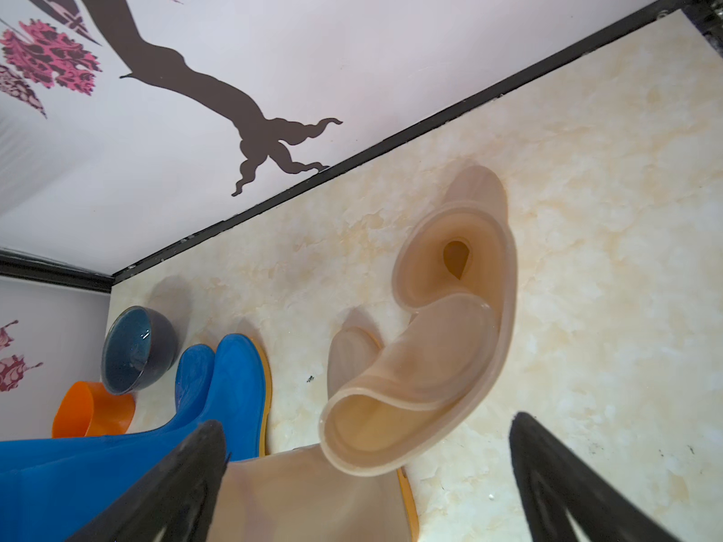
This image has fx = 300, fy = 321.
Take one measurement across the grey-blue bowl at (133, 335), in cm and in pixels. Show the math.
Physical size ≈ 14.2 cm
Edge pixels: (127, 392), (152, 310)
Size in the image = √((152 − 127)² + (392 − 310)²) = 86 px
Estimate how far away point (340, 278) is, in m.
0.47
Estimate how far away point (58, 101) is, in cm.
38.6
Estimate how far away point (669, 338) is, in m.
0.29
